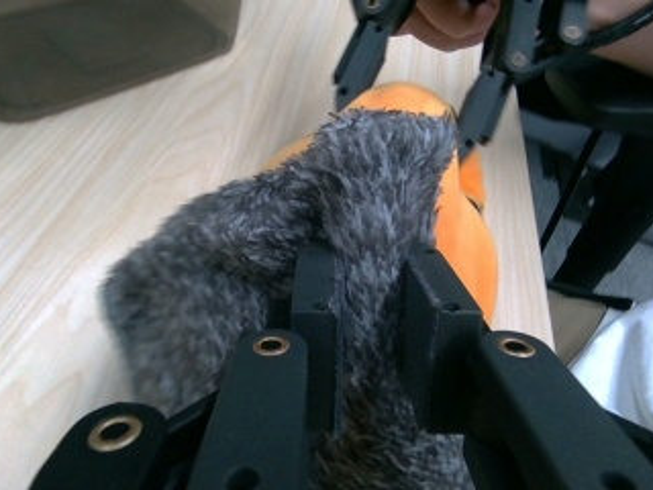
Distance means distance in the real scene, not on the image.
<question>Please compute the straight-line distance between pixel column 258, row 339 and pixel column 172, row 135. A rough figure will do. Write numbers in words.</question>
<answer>Twenty-six centimetres</answer>
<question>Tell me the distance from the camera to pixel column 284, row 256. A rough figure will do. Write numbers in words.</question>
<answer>Ten centimetres</answer>
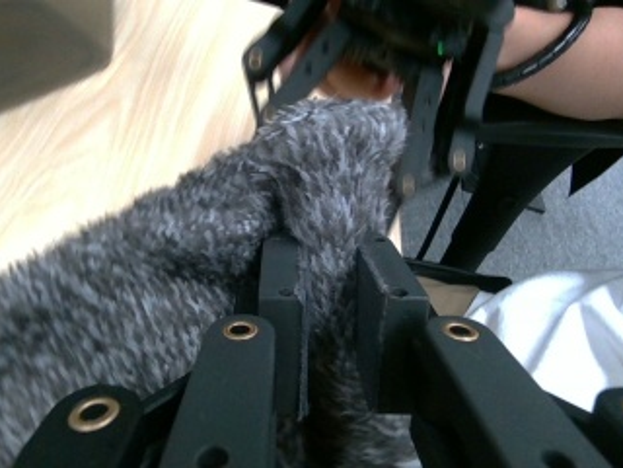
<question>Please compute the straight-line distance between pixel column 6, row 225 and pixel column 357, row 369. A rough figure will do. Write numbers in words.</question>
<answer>Twenty-five centimetres</answer>
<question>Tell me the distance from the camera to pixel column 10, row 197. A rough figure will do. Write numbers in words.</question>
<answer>Twenty-five centimetres</answer>
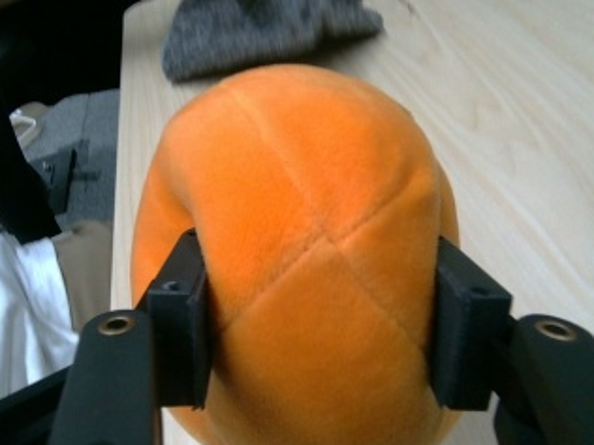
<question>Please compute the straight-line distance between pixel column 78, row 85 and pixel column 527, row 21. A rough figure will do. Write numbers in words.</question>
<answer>One hundred thirty-five centimetres</answer>
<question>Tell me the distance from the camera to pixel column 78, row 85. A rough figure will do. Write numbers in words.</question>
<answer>One hundred twenty-nine centimetres</answer>
